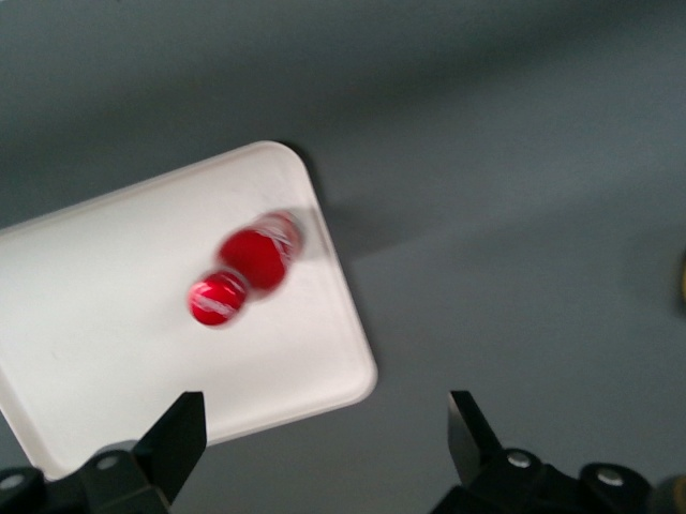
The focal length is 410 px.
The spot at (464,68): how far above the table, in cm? approximately 0.0 cm
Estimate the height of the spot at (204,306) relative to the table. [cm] approximately 16.5 cm
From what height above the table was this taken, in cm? approximately 37.9 cm
